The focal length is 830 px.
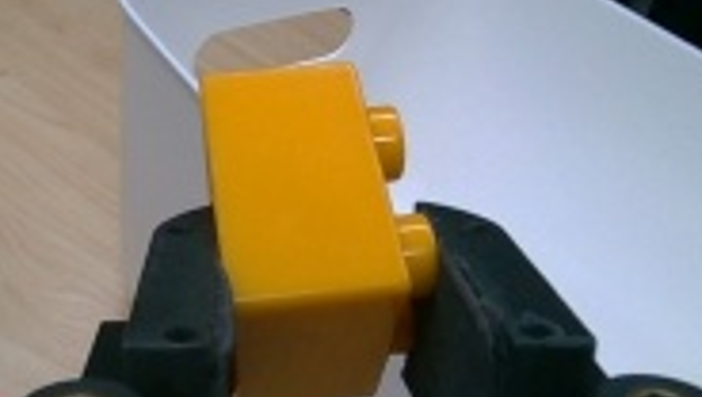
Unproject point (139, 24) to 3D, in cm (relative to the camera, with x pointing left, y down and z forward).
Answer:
(6.5, -5.3, 24.9)

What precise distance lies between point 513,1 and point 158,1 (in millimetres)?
151

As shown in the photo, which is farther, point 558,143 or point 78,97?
point 78,97

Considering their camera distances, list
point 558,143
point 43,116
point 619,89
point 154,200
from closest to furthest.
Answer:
point 154,200 → point 619,89 → point 558,143 → point 43,116

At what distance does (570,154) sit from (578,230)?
33 millimetres

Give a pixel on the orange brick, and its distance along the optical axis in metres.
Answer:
(299, 230), 0.094 metres

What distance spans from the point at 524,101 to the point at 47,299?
22.3cm

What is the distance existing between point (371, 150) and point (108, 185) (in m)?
0.333

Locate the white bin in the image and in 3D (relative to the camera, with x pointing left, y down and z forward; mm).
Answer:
[665,230], at (-119, 13, 332)

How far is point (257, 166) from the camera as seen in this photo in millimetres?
99

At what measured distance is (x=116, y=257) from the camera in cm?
37.3

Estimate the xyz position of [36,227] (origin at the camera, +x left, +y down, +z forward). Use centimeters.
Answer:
(14.9, 1.3, 37.7)

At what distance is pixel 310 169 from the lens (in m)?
0.099

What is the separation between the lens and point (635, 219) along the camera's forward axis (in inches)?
13.41

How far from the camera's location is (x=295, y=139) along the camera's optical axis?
10.2 cm

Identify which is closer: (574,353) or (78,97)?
(574,353)

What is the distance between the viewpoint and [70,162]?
1.367 ft

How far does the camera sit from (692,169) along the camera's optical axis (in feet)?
1.047

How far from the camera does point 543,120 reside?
1.184ft
